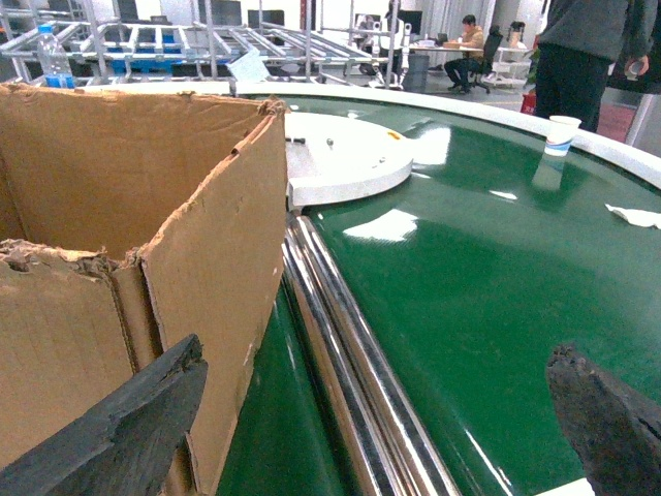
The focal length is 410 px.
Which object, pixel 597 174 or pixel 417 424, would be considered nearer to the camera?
pixel 417 424

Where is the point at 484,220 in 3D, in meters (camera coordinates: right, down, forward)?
(0.253, -0.061, 0.706)

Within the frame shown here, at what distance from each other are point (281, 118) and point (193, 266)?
0.235 m

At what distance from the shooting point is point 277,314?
463 millimetres

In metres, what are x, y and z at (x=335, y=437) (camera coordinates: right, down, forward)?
(-0.001, 0.145, 0.330)

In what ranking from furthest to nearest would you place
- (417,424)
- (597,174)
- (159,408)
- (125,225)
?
(597,174)
(125,225)
(417,424)
(159,408)

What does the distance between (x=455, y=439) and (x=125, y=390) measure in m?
0.310

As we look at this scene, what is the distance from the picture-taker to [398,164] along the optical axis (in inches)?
31.86

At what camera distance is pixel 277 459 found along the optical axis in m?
0.311

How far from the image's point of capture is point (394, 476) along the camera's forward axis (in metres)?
0.299

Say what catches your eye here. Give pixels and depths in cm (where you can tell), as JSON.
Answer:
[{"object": "white hub disc", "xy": [341, 155]}, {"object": "belt", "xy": [496, 269], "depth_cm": 57.1}, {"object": "paper cup", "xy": [563, 135], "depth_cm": 99.0}]

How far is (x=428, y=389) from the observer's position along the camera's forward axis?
1.226ft

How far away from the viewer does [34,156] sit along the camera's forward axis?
44.0cm

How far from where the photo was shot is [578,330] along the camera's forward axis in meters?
0.467

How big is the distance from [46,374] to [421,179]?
0.775 metres

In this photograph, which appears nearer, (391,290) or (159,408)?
(159,408)

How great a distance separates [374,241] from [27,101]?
0.440m

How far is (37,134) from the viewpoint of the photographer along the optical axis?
42.9 centimetres
